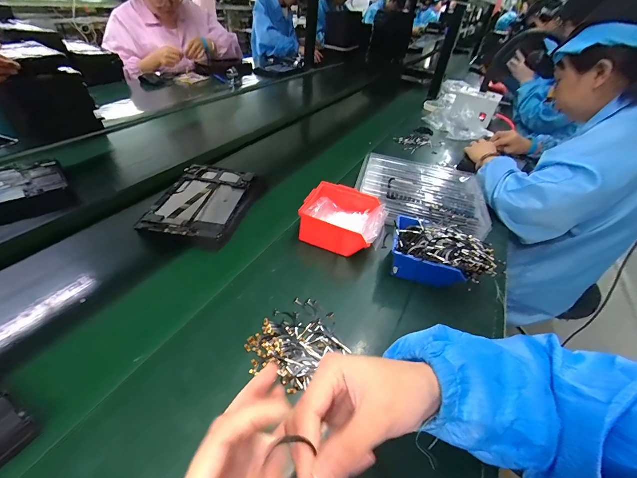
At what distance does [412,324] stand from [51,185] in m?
0.693

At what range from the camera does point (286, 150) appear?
167.4 centimetres

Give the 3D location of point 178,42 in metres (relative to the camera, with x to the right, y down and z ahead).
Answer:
(-0.570, -0.803, 1.215)

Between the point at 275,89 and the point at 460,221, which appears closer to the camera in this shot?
the point at 460,221

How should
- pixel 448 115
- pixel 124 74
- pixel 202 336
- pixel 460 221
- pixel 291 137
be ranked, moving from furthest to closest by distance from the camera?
1. pixel 291 137
2. pixel 124 74
3. pixel 448 115
4. pixel 460 221
5. pixel 202 336

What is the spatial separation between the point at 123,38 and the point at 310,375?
55.03 inches

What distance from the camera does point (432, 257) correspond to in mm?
464

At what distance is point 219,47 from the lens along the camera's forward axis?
4.111 ft

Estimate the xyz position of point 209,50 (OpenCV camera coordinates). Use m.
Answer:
(-0.459, -0.791, 1.251)

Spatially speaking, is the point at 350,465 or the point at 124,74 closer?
the point at 350,465

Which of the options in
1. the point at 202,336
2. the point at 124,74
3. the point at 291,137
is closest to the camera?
the point at 202,336

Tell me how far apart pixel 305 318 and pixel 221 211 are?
0.879 ft

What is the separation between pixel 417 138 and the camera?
92.5 cm

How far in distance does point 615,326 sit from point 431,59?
2212mm

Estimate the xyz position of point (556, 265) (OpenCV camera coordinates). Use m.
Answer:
(0.555, 0.061, 0.694)

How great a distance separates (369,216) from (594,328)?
4.207 ft

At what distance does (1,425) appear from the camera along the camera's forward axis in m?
0.275

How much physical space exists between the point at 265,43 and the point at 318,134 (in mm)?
499

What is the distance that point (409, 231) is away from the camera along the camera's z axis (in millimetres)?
496

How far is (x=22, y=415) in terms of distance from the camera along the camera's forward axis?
0.930 feet

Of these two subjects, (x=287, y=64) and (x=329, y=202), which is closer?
(x=329, y=202)

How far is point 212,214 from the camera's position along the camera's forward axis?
54.7cm

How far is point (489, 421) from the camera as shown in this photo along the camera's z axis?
0.691 feet
